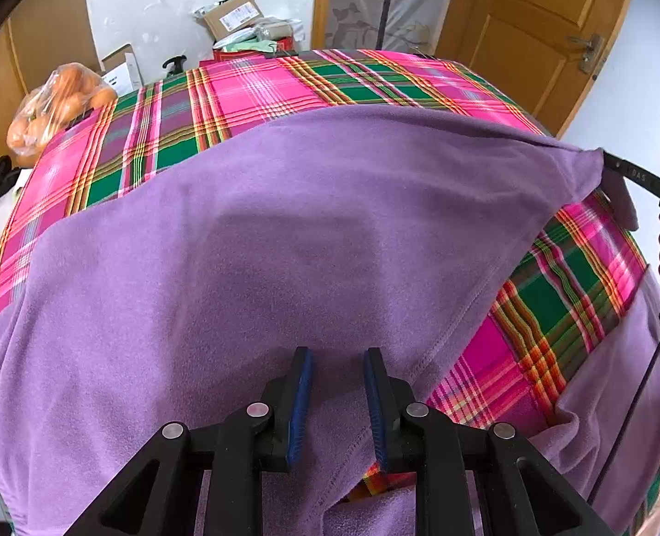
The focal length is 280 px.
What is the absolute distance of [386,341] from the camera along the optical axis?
126 mm

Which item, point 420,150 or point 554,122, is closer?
point 420,150

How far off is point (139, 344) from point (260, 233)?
89 mm

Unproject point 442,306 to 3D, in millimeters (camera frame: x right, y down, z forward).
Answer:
(58, 19, 137)

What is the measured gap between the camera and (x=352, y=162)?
0.607 feet

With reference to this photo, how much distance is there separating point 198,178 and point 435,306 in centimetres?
16.6

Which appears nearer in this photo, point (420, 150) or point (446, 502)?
point (446, 502)

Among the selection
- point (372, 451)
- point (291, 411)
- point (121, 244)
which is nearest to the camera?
point (291, 411)

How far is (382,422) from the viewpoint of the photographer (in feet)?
0.24

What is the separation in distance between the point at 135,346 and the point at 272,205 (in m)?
0.11

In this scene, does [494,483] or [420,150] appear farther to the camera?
[420,150]

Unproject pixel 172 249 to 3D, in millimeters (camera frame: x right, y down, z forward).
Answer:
(-90, -11, 145)

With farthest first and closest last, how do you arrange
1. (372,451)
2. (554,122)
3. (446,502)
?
(554,122)
(372,451)
(446,502)

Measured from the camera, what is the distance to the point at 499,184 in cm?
18.6

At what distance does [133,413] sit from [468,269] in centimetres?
19.8

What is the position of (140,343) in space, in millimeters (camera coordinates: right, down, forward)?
(-99, 38, 120)

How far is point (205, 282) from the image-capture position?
0.13 metres

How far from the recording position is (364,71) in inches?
12.28

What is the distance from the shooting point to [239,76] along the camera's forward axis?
0.29 metres

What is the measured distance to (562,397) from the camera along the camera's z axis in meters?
0.12

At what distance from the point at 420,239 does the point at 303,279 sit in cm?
7.2

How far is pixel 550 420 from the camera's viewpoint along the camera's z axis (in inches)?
4.45

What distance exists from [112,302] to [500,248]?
240 mm
